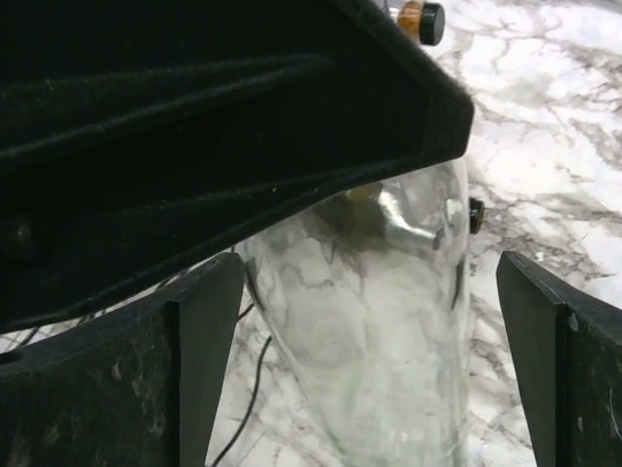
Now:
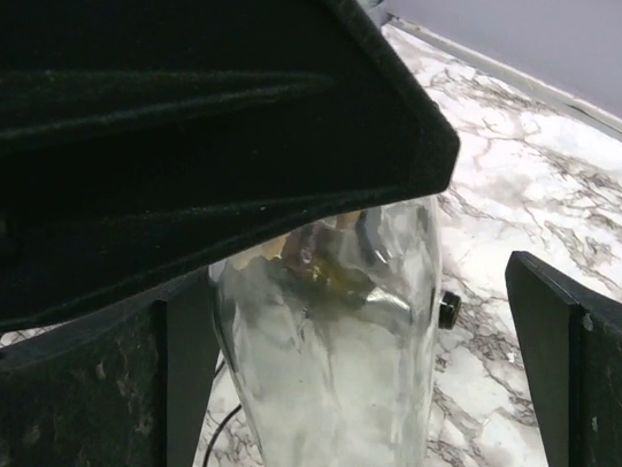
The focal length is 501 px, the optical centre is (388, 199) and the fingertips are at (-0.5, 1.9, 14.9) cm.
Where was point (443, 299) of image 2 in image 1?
[469, 208]
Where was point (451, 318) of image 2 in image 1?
[476, 222]
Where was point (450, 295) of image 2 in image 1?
[474, 201]
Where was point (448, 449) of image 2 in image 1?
[482, 345]
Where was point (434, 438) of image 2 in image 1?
[468, 337]
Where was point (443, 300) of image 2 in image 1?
[469, 209]
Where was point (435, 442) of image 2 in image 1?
[469, 340]
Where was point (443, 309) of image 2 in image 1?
[470, 219]
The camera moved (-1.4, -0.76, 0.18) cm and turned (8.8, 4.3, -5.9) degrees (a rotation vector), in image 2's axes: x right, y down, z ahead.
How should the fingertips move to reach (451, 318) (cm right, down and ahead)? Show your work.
In image 1: (476, 222)
Lens distortion: small
Without the rotation = (476, 222) rotated by (-8.8, -4.3, 5.9) degrees = (432, 307)
Shift in x = 432 - 451 = -19 px
Pixels from centre = 432 - 388 = 44 px
Depth = (focal length × move right - pixels from centre × move ahead) / shift = (501 × (-1.4) - 44 × 0.18) / (-19) = (-701.4 - 7.92) / (-19) = -709.32 / (-19) = 37.3 cm
Right of the camera = (x - centre x) × depth / focal length = (451 - 388) × 37.3 / 501 = 4.7 cm
Down from the camera = (y - centre y) × depth / focal length = (318 - 199) × 37.3 / 501 = 8.9 cm
Offset = (right, down, depth) - fingertips = (4.7, 8.9, 37.3) - (-0.5, 1.9, 14.9) = (5.2, 7.0, 22.4) cm
Between the fingers? no
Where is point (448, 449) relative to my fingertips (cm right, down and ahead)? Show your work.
In image 1: (482, 345)
Lens distortion: small
Without the rotation = (482, 345) rotated by (-8.8, -4.3, 5.9) degrees = (428, 439)
Shift in x = 428 - 448 = -20 px
Pixels from centre = 428 - 388 = 40 px
Depth = (focal length × move right - pixels from centre × move ahead) / shift = (501 × (-1.4) - 40 × 0.18) / (-20) = (-701.4 - 7.2) / (-20) = -708.6 / (-20) = 35.4 cm
Right of the camera = (x - centre x) × depth / focal length = (448 - 388) × 35.4 / 501 = 4.2 cm
Down from the camera = (y - centre y) × depth / focal length = (449 - 199) × 35.4 / 501 = 17.7 cm
Offset = (right, down, depth) - fingertips = (4.2, 17.7, 35.4) - (-0.5, 1.9, 14.9) = (4.7, 15.8, 20.5) cm
Between the fingers? no
